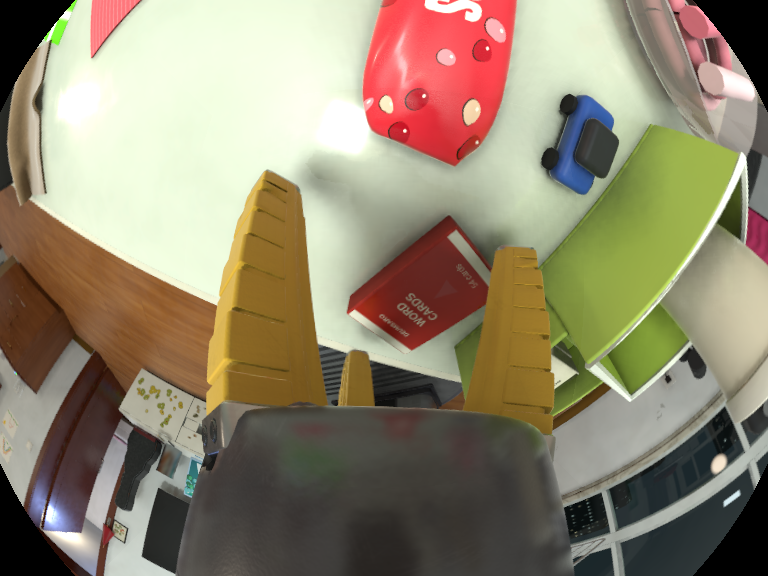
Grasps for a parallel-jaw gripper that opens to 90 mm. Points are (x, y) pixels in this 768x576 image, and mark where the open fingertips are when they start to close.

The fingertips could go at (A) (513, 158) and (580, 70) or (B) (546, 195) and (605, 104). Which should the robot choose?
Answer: B

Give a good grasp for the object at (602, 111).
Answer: [[536, 183], [603, 101]]

